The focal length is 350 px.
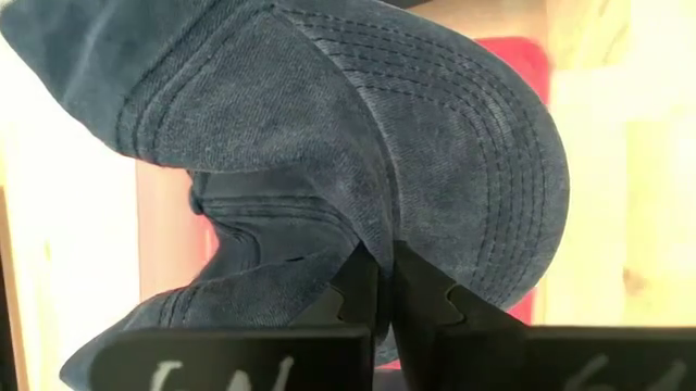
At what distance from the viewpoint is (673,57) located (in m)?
0.230

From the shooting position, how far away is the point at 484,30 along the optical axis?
251mm

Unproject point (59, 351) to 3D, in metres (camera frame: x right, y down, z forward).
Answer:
(-0.320, 0.168, 0.382)

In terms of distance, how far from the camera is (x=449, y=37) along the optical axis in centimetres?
11.3

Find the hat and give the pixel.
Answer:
(327,163)

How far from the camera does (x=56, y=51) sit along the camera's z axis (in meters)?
0.116

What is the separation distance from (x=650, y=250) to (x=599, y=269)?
3.7 centimetres

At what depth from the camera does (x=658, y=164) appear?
9.61 inches

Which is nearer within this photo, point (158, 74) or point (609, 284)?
point (158, 74)

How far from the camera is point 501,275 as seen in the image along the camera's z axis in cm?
13.3

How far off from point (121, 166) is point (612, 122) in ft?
1.359

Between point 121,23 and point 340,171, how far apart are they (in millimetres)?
83

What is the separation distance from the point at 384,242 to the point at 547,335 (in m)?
0.065

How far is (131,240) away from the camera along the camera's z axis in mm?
344

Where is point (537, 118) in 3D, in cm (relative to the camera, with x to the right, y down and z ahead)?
(6.5, -2.8, 12.2)

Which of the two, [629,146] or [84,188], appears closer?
[629,146]

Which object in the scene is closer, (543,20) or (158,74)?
(158,74)

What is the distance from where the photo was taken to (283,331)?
0.116 feet
